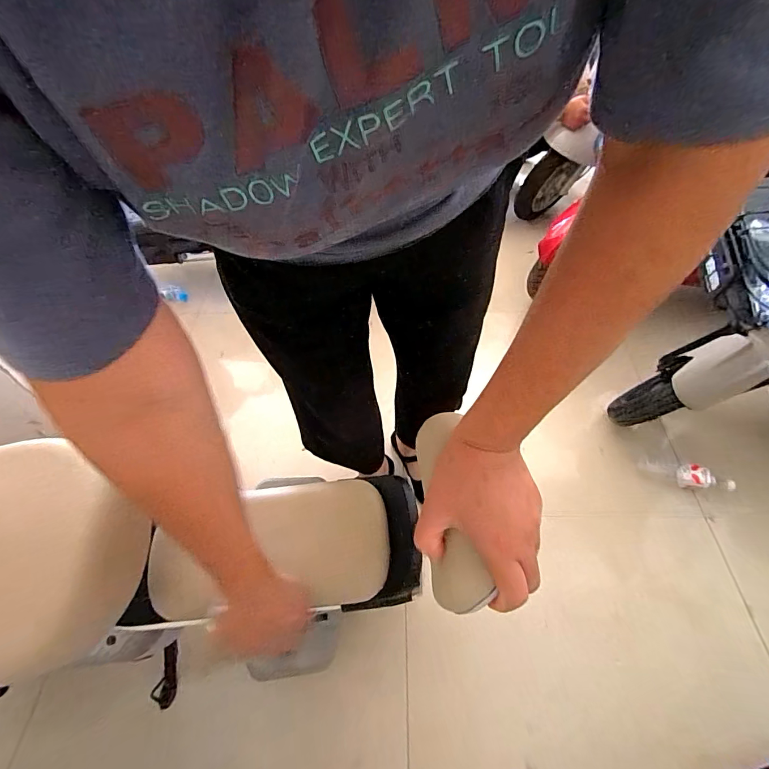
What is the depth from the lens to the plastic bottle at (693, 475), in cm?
112.3
